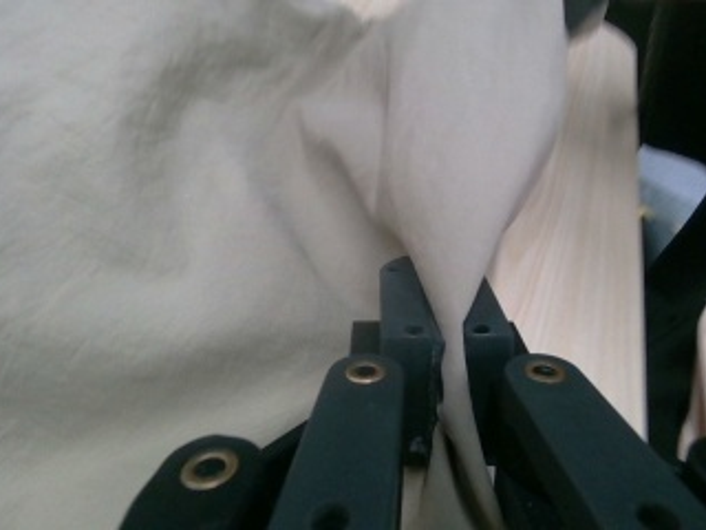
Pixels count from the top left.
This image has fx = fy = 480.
In the actual world, the point at (107, 219) is how far from the point at (486, 244)? Answer: The distance is about 14.2 centimetres.
Please determine how far apart the point at (323, 277) and the point at (153, 268) are. Answer: Just about 6.1 centimetres.
The point at (153, 268): more than 43 centimetres from the lens or not? Yes or no? Answer: No.
Depth reading at the point at (610, 321)? Answer: It's about 22.0 centimetres away.
Camera distance of the point at (323, 277)? Answer: That's 18.8 centimetres.
Estimate depth: the point at (89, 475). Answer: Roughly 12.6 centimetres.
Find the depth of the point at (107, 219). Answer: I'd say 18.1 centimetres.
